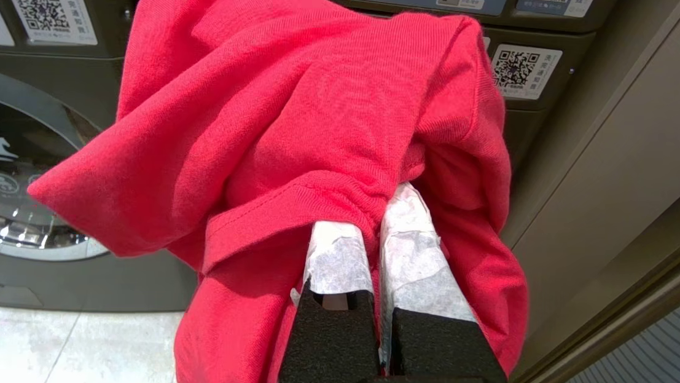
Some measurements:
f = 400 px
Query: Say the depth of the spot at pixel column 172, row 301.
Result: ~118.3 cm
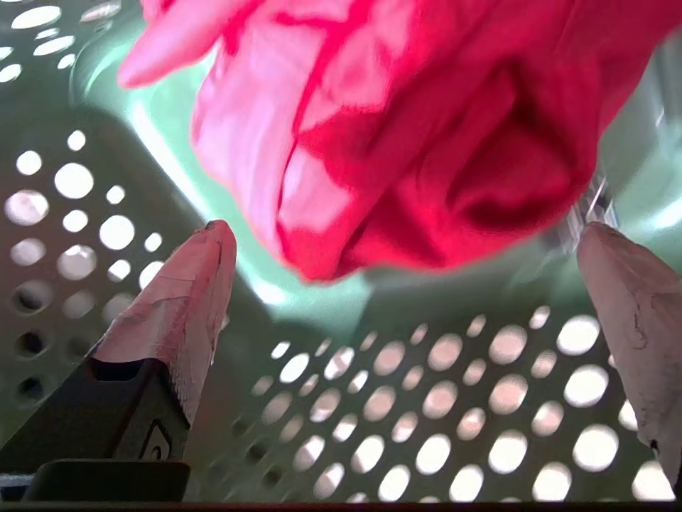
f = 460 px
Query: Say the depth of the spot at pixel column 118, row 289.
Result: ~28.0 cm
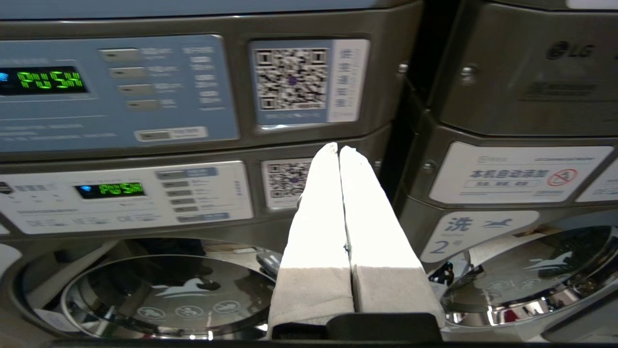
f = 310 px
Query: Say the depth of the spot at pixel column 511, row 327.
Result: ~88.5 cm
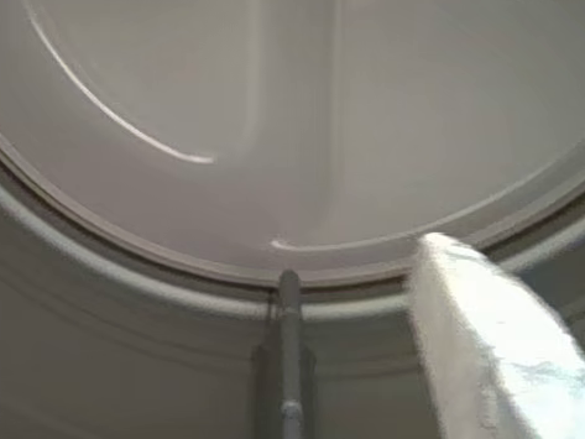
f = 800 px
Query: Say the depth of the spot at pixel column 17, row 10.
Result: ~60.4 cm
